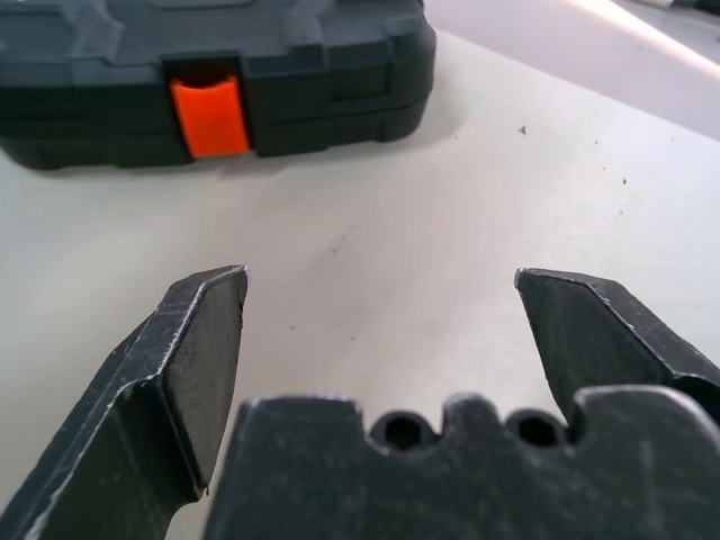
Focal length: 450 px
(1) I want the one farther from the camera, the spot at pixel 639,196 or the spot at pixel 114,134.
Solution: the spot at pixel 639,196
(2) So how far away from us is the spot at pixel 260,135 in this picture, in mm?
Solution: approximately 201 mm
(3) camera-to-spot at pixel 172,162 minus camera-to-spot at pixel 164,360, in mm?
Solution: approximately 145 mm
